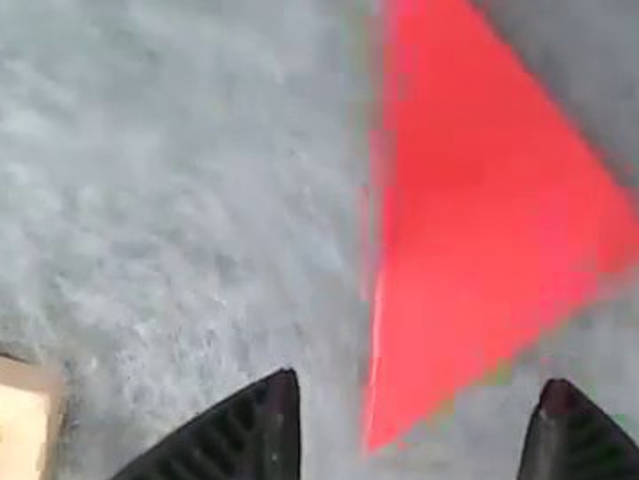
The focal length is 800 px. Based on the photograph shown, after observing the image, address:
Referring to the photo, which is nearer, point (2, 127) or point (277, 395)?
point (277, 395)

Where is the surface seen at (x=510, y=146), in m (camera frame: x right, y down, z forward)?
(0.033, -0.016, 0.141)

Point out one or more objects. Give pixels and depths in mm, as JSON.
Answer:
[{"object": "red triangle", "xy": [483, 226], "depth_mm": 147}]

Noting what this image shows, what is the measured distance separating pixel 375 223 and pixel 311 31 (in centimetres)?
3.6

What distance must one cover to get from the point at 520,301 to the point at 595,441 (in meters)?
0.046

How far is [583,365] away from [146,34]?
0.102m

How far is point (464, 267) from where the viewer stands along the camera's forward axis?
0.151 m

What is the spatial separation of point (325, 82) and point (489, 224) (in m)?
0.039

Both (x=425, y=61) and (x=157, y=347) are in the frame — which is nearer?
(x=425, y=61)

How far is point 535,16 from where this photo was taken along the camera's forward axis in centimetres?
13.3

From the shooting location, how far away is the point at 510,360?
0.158 meters

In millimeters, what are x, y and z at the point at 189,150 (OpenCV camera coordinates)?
(-23, -16, 146)

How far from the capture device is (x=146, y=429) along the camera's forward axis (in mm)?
170

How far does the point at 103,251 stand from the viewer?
0.154 metres

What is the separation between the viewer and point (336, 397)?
164 mm

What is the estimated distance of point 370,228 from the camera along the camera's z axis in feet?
0.490

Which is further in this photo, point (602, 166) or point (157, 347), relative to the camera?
point (157, 347)

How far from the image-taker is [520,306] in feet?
0.502
